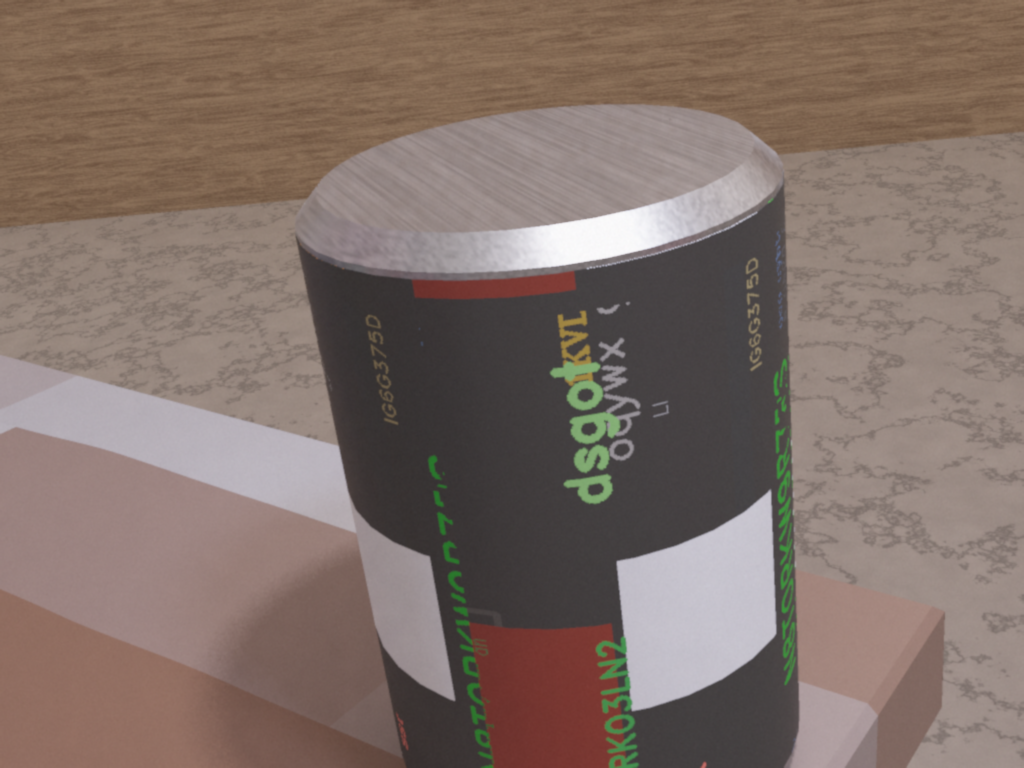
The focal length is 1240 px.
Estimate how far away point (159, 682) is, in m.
0.26
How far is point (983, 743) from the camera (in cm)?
133.0
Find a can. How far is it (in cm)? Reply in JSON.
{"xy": [568, 434], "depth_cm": 16.6}
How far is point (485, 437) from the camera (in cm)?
16.7
